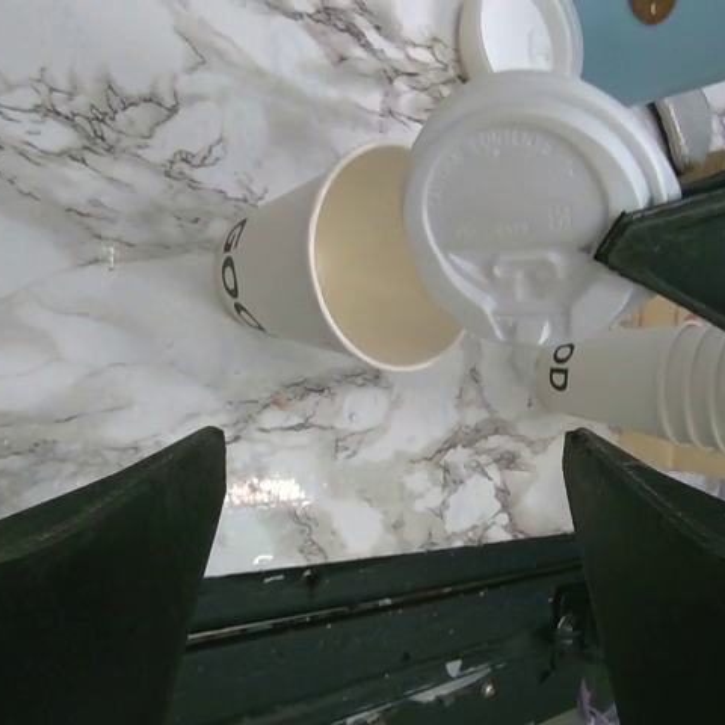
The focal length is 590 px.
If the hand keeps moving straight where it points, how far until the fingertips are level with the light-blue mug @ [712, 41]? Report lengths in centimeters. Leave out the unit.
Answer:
33.4
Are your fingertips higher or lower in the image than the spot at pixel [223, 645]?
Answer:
Higher.
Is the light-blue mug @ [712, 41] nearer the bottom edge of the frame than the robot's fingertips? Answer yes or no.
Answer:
No.
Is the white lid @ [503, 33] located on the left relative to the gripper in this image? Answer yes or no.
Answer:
No.
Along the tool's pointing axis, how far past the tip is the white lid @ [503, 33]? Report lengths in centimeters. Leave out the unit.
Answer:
32.3
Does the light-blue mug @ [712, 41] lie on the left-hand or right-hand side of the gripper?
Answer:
right
